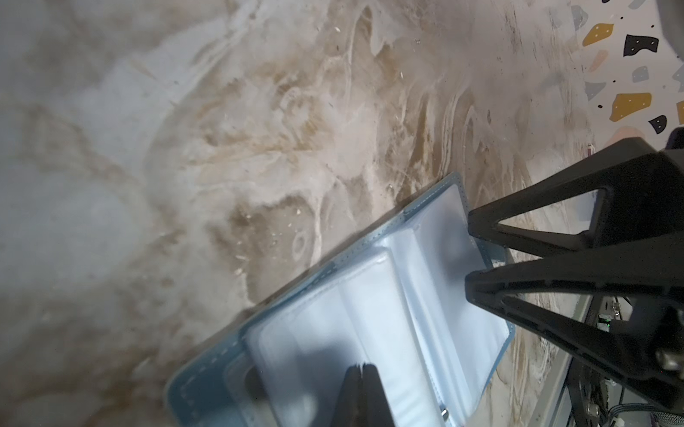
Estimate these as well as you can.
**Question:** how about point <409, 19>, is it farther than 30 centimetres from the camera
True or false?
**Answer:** false

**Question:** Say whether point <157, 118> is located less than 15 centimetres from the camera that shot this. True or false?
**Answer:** true

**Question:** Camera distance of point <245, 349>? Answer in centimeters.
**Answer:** around 8.2 centimetres

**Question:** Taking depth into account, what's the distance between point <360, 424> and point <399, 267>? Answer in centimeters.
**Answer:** around 6.2 centimetres

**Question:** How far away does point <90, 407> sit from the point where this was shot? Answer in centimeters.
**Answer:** around 6.5 centimetres

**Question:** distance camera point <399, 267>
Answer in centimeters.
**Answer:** around 12.2 centimetres

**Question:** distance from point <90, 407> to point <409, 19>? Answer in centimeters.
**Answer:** around 18.5 centimetres

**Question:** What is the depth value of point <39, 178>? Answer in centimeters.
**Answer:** around 6.5 centimetres

